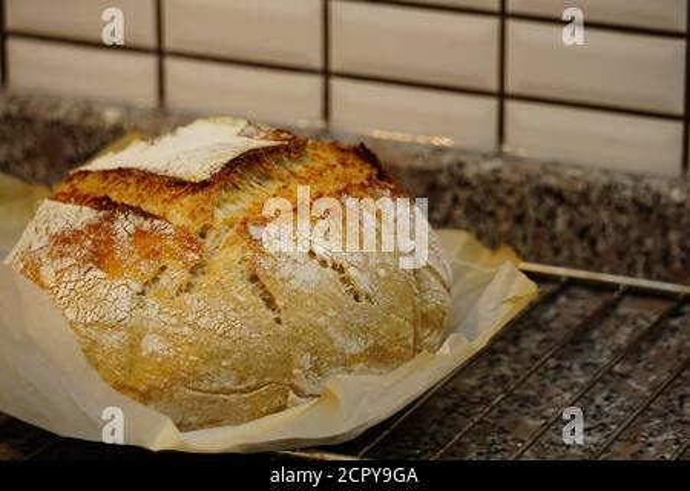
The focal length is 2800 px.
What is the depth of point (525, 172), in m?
1.736
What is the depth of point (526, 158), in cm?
175.1
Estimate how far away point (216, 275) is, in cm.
150.1
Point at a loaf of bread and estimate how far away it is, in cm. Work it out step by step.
Location: (220, 278)
Edges: (23, 238), (443, 315)
Apparent size = √((443 - 23)² + (315 - 238)²) = 427 px
Real size ≈ 23.0 cm
Depth = focal length · real size / apparent size = 2800 · 23.0 / 427 = 150.8 cm
